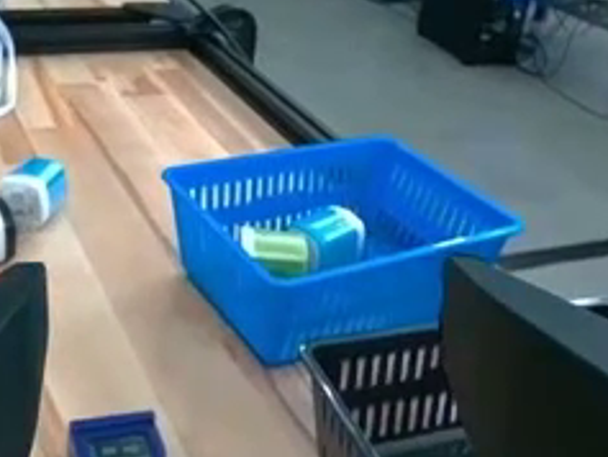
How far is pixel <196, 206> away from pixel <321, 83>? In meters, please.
2.949 meters
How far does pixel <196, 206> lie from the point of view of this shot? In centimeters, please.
40.4 centimeters
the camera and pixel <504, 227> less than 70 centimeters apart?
yes
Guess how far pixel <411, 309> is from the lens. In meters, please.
0.416 meters
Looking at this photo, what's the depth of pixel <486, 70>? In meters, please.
3.684 meters
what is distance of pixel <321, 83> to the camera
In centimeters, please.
329.6 centimeters
